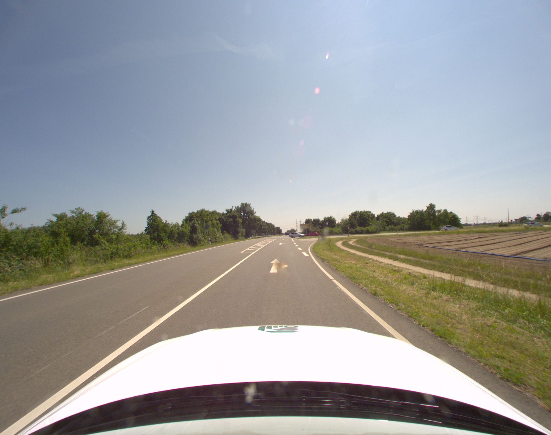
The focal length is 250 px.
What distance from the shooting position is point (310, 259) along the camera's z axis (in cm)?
1370

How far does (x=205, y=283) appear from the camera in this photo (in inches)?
287

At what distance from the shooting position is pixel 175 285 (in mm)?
7093

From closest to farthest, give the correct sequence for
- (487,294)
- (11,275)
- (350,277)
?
(487,294)
(350,277)
(11,275)

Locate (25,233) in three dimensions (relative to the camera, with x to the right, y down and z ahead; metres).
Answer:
(-12.34, 0.81, 12.08)

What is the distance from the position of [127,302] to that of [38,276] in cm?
772

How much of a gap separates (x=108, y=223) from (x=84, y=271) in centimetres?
1722

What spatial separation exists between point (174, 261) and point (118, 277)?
4649mm

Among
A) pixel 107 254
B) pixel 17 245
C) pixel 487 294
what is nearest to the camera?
pixel 487 294

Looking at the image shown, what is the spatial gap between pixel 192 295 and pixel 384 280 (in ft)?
18.7

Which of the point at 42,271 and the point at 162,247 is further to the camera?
the point at 162,247

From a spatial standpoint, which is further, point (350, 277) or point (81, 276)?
point (81, 276)

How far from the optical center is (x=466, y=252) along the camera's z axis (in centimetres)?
1558

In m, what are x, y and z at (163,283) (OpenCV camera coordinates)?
(-3.50, 2.04, 7.54)

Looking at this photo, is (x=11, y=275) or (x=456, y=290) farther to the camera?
(x=11, y=275)

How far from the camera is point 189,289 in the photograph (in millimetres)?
6574

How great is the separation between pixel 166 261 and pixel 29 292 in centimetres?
716

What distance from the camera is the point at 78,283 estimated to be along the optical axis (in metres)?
7.71

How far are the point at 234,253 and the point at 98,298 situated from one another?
484 inches

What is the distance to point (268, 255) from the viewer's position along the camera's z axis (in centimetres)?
1649

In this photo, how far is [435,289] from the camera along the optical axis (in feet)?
20.7

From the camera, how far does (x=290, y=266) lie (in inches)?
436

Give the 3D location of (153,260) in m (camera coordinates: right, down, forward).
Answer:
(-7.29, 2.55, 14.53)
